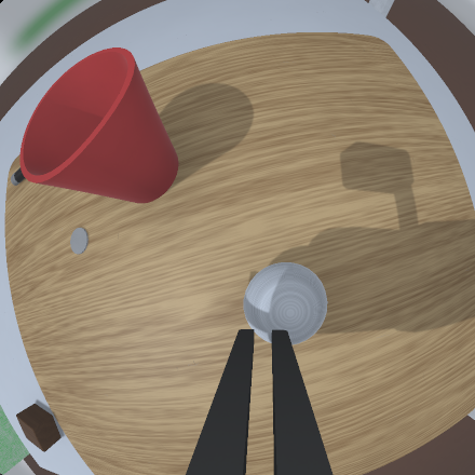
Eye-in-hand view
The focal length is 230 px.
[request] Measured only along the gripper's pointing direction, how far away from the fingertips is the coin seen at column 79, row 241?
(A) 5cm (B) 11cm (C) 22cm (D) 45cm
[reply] A
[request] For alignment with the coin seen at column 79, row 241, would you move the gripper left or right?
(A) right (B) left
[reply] B
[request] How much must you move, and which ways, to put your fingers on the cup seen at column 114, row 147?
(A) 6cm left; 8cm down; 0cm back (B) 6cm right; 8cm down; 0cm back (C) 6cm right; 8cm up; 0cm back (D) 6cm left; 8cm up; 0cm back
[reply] D
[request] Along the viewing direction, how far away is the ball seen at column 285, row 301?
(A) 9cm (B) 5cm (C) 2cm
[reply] A
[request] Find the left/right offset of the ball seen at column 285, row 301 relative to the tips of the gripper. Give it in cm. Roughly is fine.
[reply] 1cm right.
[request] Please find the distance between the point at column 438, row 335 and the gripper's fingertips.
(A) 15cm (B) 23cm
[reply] A
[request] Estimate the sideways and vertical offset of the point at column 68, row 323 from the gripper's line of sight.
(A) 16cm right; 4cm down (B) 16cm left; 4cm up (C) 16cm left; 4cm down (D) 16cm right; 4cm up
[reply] C
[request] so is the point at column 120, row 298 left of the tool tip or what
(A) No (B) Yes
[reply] B
